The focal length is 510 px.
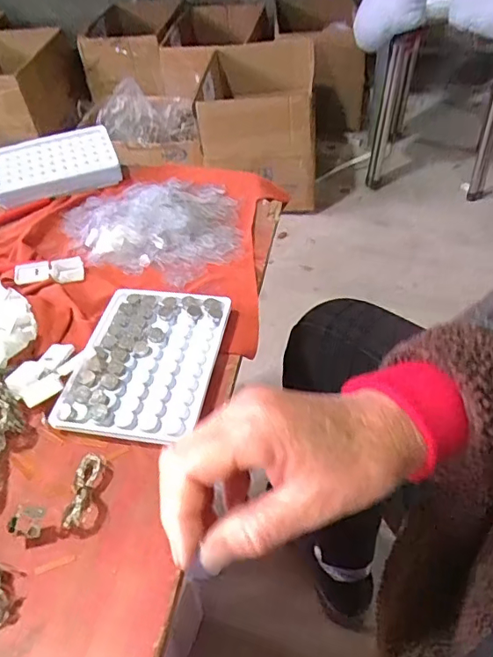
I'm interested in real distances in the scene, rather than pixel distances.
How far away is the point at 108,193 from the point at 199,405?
0.992 ft

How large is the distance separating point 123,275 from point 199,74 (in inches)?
46.02

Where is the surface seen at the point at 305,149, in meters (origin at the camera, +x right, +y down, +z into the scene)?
(0.146, -0.445, 1.278)

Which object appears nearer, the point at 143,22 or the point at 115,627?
the point at 115,627

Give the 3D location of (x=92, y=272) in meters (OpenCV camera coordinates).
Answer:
(-0.134, -0.049, 0.448)

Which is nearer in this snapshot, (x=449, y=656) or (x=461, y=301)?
(x=449, y=656)

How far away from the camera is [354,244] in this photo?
1271 millimetres

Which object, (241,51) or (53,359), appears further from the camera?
(241,51)

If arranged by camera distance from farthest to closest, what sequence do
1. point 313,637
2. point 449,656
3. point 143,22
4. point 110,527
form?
point 143,22 > point 313,637 > point 449,656 > point 110,527

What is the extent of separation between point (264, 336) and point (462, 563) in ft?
2.528

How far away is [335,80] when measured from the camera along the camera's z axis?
1520 mm

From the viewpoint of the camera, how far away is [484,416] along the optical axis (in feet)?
0.853

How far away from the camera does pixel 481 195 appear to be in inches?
54.13

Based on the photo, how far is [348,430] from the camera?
244 millimetres

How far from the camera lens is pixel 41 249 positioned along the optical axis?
18.78 inches

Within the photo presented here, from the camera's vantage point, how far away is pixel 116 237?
18.50 inches

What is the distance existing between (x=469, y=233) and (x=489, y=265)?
14.9 cm

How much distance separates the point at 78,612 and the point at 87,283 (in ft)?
0.858

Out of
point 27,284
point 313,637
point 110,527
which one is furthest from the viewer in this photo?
point 313,637

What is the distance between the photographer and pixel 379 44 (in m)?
1.258

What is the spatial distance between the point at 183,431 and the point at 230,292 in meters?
0.139

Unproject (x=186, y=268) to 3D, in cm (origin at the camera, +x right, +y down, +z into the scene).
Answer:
(-5.2, -5.2, 44.8)

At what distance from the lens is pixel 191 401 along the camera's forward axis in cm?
34.0
